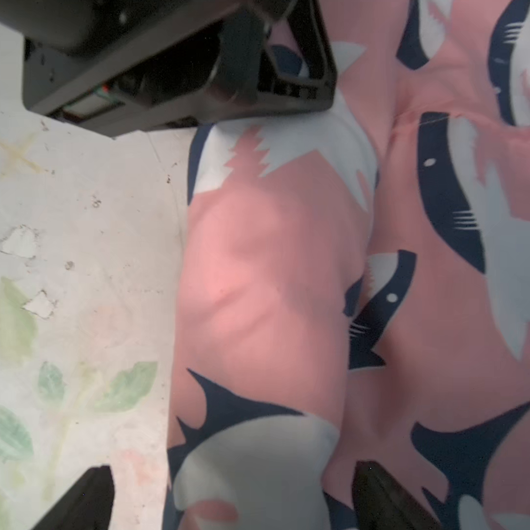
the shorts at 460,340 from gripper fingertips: 12.6 centimetres
